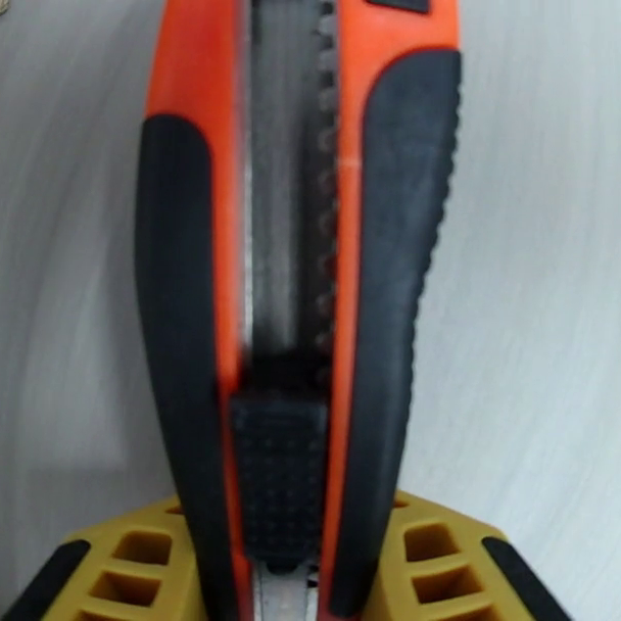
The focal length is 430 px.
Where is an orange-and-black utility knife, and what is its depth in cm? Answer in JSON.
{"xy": [298, 143], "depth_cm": 6.1}
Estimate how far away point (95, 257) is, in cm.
8.9
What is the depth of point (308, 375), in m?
0.061
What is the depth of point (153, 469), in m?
0.091
